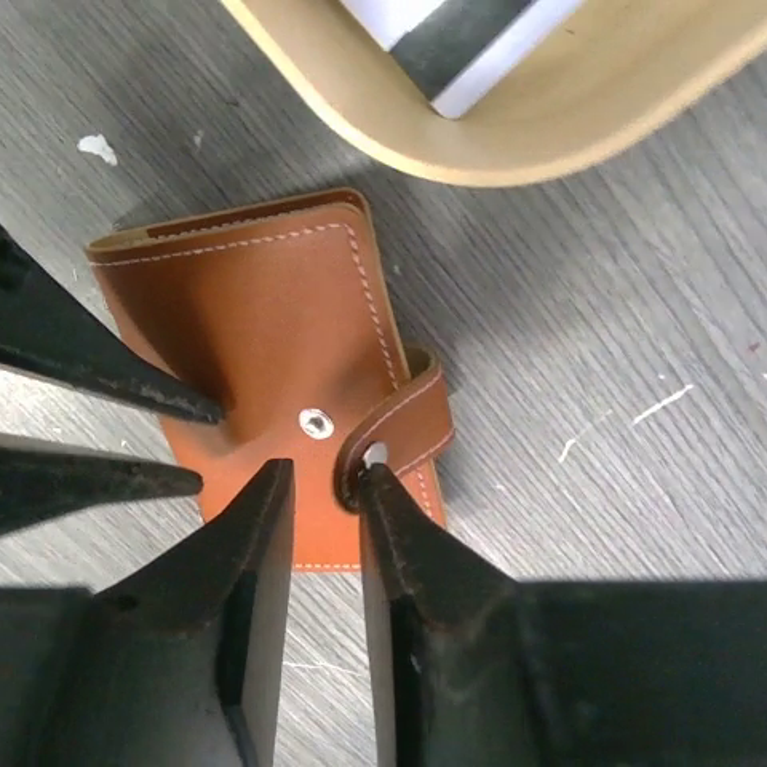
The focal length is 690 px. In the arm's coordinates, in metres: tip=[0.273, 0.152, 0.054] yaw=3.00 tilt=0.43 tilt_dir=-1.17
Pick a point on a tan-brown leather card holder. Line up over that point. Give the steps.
Tan-brown leather card holder: pixel (243, 288)
Where the gripper would land: (345, 420)
Offset right in the picture ≈ -0.023 m
Offset up in the picture ≈ 0.033 m
Picture right, in the arm's axes = (cos(yaw), sin(yaw)) = (cos(3.00), sin(3.00)) = (-0.990, 0.141)
Picture up, in the arm's axes = (-sin(yaw), cos(yaw)) = (-0.141, -0.990)
Move = offset right · picture right + offset up · picture up = -0.023 · (-0.990, 0.141) + 0.033 · (-0.141, -0.990) = (0.018, -0.036) m
New position = tip + move = (0.273, 0.152) + (0.018, -0.036) = (0.291, 0.116) m
Length of the move = √(0.018² + (-0.036)²) = 0.040 m
Lined up to begin with (within 0.02 m)? 0.040 ≥ 0.02, so no
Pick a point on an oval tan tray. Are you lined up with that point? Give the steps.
Oval tan tray: pixel (639, 55)
Where the gripper would land: (345, 420)
Offset right in the picture ≈ 0.053 m
Offset up in the picture ≈ 0.081 m
Picture right, in the arm's axes = (cos(yaw), sin(yaw)) = (cos(3.00), sin(3.00)) = (-0.990, 0.141)
Picture up, in the arm's axes = (-sin(yaw), cos(yaw)) = (-0.141, -0.990)
Move = offset right · picture right + offset up · picture up = 0.053 · (-0.990, 0.141) + 0.081 · (-0.141, -0.990) = (-0.064, -0.073) m
New position = tip + move = (0.273, 0.152) + (-0.064, -0.073) = (0.209, 0.079) m
Length of the move = √((-0.064)² + (-0.073)²) = 0.097 m
Lined up (within 0.02 m)? 0.097 ≥ 0.02, so no
